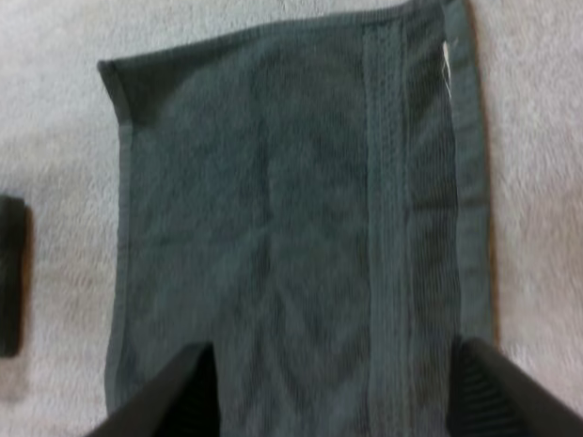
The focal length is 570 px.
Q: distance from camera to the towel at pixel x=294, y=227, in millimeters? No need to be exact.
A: 356 mm
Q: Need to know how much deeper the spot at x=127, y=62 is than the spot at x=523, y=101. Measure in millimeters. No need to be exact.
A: 142 mm
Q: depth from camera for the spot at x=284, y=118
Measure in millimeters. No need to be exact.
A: 366 mm
